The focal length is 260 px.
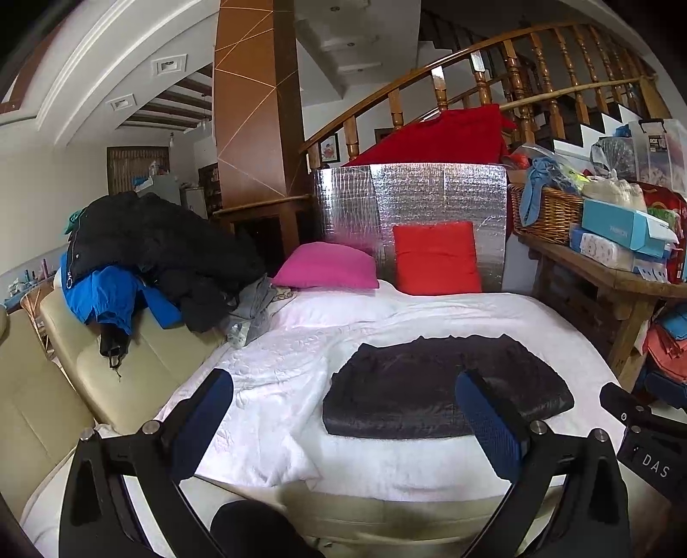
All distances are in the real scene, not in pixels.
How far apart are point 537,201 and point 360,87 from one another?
170.49 inches

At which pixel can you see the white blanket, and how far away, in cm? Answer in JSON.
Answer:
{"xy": [266, 377], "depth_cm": 68.2}

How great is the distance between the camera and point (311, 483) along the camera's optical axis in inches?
15.46

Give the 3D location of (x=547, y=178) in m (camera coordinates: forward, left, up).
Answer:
(0.698, -0.778, 0.438)

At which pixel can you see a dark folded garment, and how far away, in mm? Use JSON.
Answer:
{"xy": [446, 386], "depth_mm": 491}

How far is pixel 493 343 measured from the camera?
25.41 inches

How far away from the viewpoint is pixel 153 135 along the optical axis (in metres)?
3.304

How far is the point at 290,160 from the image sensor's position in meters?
1.188

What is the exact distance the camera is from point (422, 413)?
0.433 metres

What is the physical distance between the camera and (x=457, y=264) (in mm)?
1146

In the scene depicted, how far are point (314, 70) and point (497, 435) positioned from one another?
164.41 inches

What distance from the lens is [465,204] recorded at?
118.7 centimetres

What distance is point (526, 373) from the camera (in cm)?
49.6

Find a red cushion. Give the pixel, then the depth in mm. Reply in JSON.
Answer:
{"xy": [436, 257], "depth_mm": 1185}

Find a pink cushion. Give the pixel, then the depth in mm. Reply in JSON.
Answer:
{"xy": [327, 267], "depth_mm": 996}

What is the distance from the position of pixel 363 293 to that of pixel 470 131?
3.295 ft

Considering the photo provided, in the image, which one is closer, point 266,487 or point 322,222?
point 266,487

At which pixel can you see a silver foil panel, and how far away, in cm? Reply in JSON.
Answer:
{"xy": [408, 192], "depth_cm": 124.5}

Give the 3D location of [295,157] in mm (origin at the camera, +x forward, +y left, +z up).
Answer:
(1243, 246, 724)

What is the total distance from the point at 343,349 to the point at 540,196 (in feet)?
3.043

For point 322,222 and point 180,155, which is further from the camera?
point 180,155
